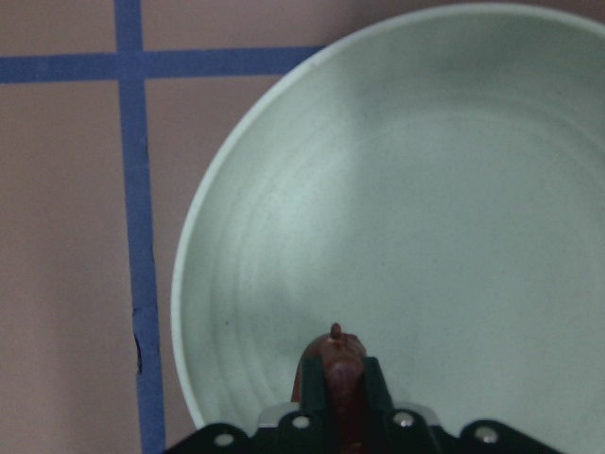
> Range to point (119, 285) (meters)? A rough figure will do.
0.17 m
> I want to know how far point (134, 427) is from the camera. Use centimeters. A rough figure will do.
18 cm
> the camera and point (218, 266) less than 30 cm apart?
Yes
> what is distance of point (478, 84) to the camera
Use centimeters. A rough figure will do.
15 cm
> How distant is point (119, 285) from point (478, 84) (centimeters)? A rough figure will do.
15 cm
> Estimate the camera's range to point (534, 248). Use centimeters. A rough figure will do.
16 cm
